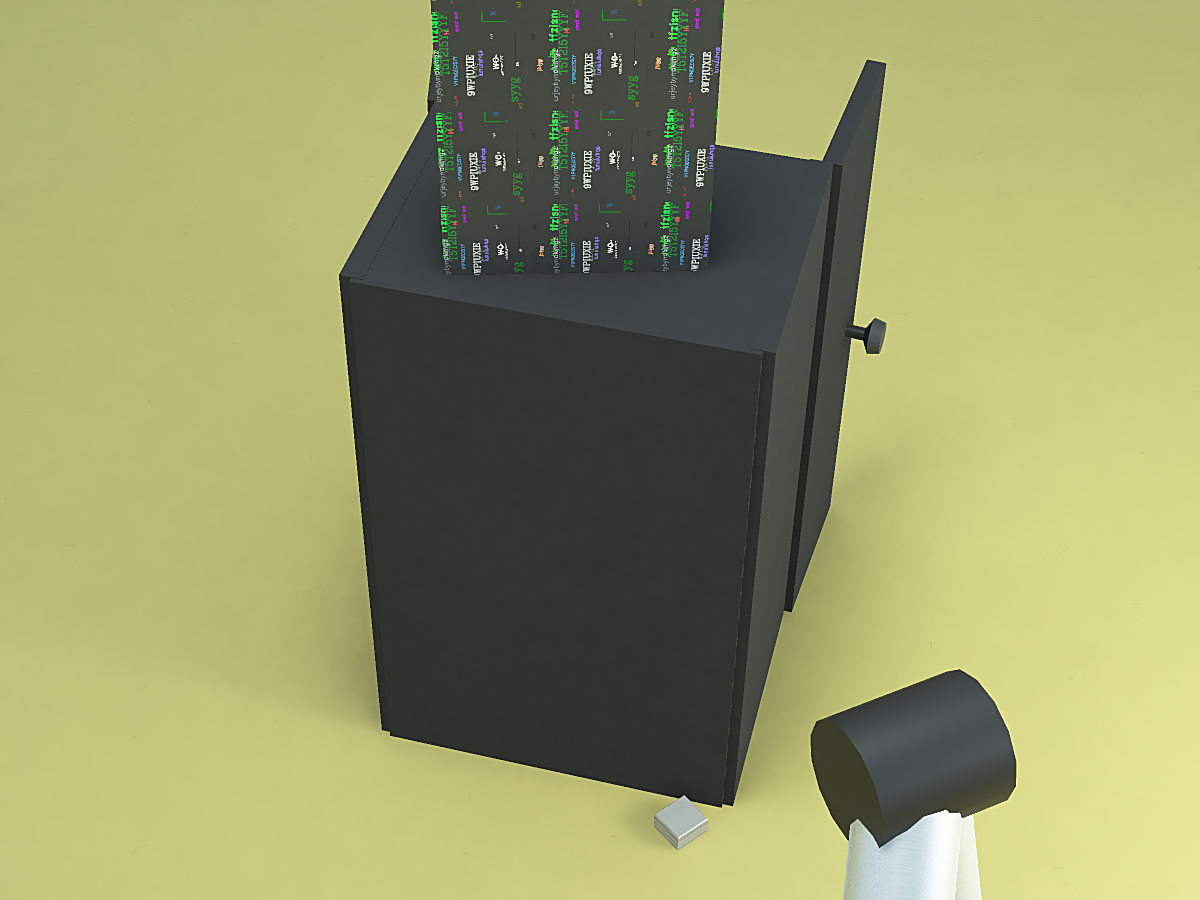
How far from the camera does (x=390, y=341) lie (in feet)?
4.258

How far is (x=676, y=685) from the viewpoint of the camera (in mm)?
1453

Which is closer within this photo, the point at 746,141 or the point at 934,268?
the point at 934,268

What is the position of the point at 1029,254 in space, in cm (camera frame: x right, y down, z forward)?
(41.1, -18.7, 200.7)

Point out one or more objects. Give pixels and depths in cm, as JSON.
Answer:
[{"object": "block", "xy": [680, 822], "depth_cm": 150.6}]

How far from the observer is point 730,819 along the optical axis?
1527mm

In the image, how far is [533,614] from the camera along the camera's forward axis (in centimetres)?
144.0

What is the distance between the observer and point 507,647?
57.95 inches

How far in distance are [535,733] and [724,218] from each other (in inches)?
16.90

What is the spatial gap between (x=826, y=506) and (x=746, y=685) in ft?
1.016

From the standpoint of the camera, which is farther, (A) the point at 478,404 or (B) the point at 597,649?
(B) the point at 597,649

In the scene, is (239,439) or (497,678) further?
(239,439)

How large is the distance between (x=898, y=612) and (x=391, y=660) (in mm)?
421

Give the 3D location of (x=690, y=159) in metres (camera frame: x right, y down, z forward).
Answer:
(0.053, -0.170, 1.225)

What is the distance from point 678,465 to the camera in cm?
130.7

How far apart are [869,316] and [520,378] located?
2.351 ft

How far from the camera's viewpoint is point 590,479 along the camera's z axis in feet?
4.383

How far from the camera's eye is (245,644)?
1642 millimetres
